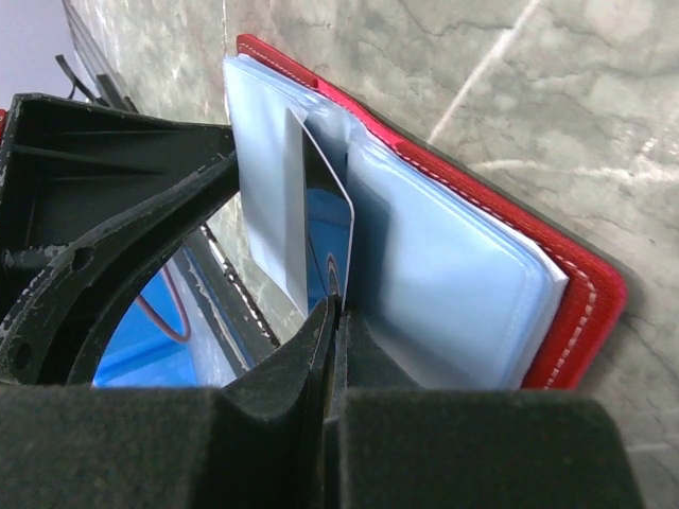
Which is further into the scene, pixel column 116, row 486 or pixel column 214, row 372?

Pixel column 214, row 372.

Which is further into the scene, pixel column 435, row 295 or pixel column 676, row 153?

Pixel column 435, row 295.

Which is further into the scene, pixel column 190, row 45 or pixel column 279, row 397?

Pixel column 190, row 45.

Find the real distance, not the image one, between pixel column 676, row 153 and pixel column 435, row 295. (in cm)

5.6 centimeters.

